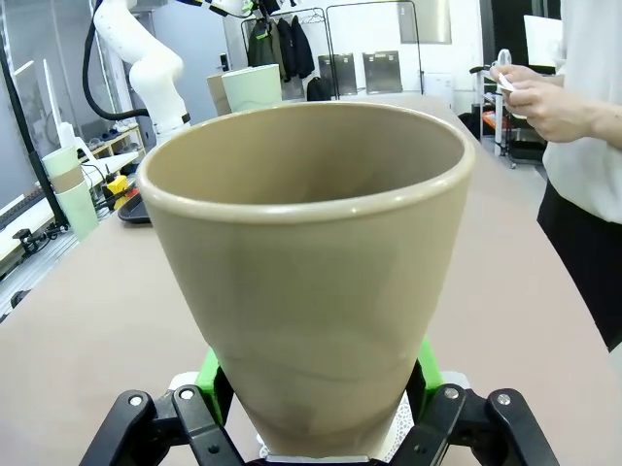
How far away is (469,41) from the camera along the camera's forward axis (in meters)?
3.409

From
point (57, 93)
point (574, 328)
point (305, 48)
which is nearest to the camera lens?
point (574, 328)

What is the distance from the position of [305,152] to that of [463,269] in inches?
8.38

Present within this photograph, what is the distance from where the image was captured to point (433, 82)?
359.8 centimetres

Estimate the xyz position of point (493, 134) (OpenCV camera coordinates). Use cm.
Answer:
(181.6, -109.6, 308.6)

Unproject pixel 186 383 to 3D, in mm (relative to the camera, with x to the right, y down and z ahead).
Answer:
(-41, 46, 104)

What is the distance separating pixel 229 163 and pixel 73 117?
3626 millimetres

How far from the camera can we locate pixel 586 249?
1.439 feet

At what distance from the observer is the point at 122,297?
1.026 feet

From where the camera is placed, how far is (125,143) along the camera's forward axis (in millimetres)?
3271

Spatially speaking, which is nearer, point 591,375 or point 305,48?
point 591,375

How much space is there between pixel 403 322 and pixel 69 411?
0.262 m

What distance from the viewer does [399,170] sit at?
0.349 ft

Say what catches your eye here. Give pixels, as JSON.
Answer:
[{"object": "coaster", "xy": [407, 427]}]

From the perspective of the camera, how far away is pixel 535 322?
215mm

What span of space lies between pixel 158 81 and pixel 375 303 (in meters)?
0.958

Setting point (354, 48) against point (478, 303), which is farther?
point (354, 48)

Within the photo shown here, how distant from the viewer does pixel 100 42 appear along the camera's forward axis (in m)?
2.836
